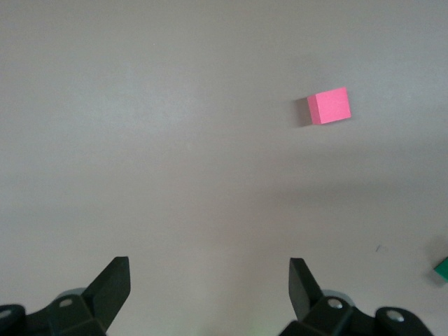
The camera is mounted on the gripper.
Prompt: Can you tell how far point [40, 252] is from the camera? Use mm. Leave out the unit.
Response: 660

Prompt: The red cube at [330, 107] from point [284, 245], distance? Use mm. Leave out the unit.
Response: 325

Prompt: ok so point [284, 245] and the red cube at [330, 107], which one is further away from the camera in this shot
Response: point [284, 245]

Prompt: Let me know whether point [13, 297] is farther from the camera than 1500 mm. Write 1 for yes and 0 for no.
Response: 0

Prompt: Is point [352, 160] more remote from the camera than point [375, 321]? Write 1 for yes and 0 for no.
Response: 1

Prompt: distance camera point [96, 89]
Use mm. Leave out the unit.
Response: 590

